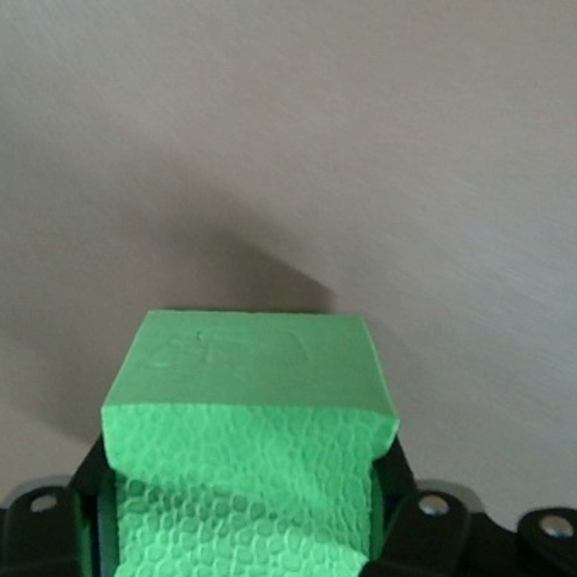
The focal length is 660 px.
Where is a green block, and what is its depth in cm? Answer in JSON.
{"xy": [247, 424], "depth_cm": 12.7}
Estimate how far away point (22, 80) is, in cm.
18.4
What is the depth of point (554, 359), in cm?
20.9
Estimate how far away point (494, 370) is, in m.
0.208
